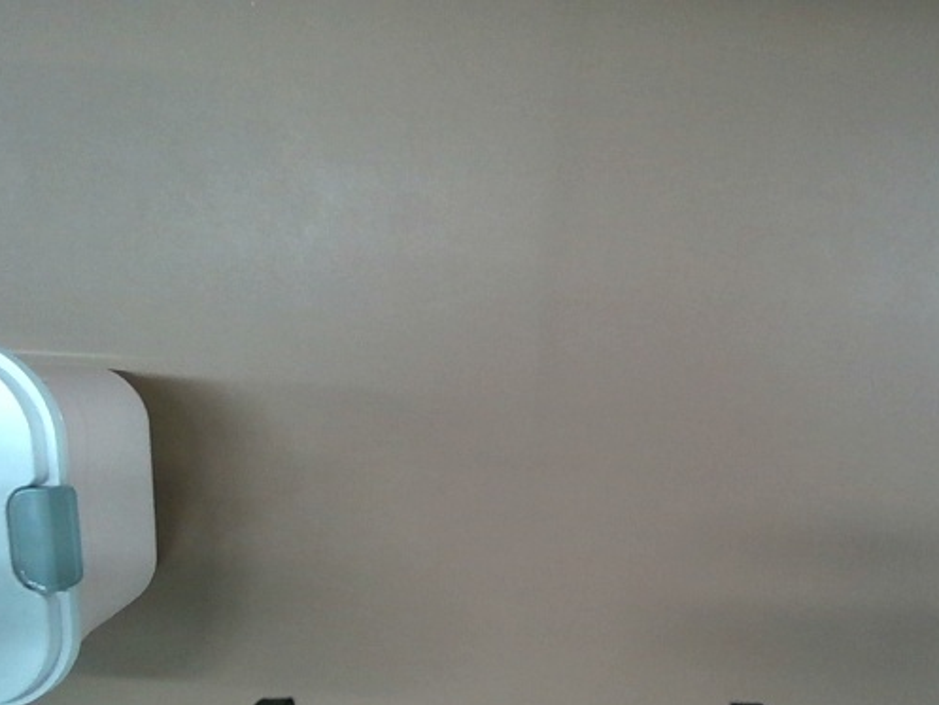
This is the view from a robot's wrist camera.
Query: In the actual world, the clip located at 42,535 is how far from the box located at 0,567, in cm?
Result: 3.8 cm
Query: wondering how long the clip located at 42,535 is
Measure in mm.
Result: 65 mm
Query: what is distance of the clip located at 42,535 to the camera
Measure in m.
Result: 0.421 m
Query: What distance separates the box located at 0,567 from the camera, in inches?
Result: 16.9 in
